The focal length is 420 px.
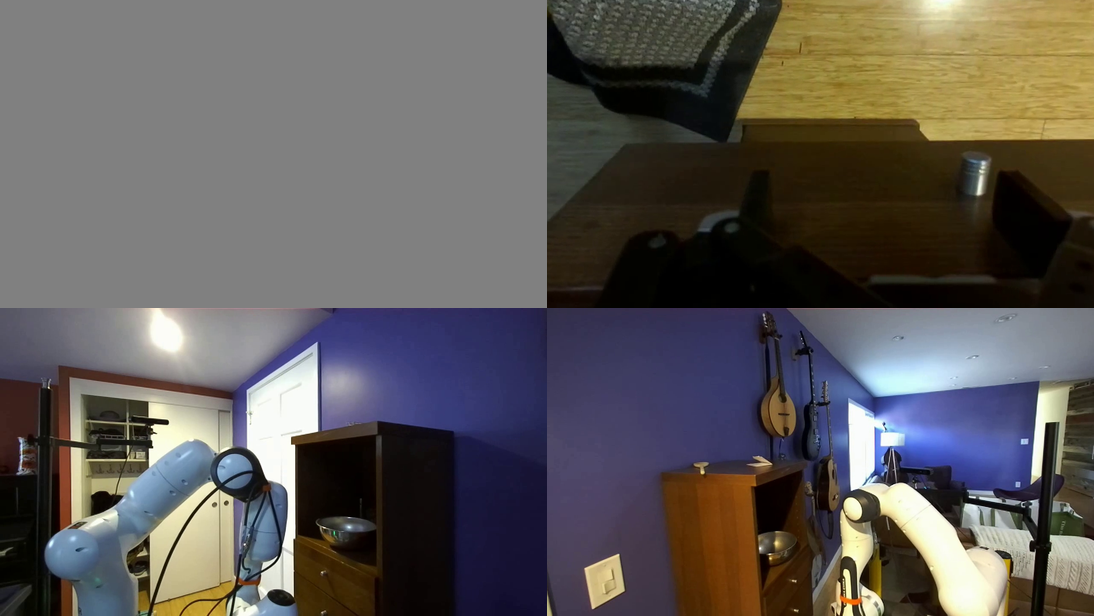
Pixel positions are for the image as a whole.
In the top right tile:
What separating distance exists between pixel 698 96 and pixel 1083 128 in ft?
2.690

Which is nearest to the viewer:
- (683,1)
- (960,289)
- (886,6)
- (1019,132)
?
(960,289)

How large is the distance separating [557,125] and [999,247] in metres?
0.954

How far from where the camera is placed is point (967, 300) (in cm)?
9.3

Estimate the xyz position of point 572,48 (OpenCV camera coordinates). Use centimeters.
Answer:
(-42.4, -18.0, 68.9)

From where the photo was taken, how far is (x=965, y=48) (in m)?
0.838

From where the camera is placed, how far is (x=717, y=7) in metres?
0.724

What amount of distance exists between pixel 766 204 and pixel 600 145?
0.879 meters

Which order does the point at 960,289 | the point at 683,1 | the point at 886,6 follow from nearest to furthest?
1. the point at 960,289
2. the point at 683,1
3. the point at 886,6

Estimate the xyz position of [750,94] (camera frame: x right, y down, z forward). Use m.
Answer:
(-0.145, -0.125, 0.858)

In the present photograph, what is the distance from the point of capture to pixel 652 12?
26.93 inches

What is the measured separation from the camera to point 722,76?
0.829m

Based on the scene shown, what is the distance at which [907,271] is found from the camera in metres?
0.141

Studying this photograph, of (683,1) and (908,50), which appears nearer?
(683,1)

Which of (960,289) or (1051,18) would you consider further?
(1051,18)

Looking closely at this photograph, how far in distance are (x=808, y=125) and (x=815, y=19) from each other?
208 mm

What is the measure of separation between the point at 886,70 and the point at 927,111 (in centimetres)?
12.5

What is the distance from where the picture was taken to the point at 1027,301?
3.60 inches

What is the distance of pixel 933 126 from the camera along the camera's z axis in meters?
0.897

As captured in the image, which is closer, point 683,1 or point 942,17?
point 683,1

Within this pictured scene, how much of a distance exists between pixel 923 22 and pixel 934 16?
0.024 meters

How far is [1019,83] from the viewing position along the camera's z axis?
87.2 centimetres

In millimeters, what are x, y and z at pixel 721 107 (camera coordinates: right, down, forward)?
(-206, -98, 858)
